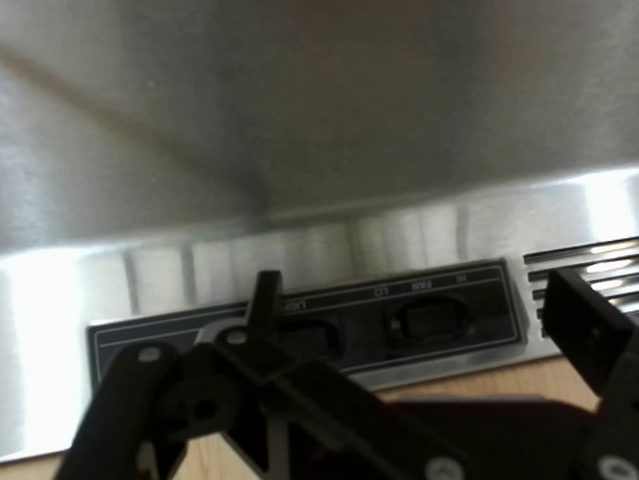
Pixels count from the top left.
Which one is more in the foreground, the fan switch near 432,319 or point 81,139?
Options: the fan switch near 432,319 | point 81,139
point 81,139

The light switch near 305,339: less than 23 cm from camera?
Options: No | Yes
Yes

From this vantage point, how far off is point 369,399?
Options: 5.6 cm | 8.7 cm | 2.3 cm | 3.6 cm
8.7 cm

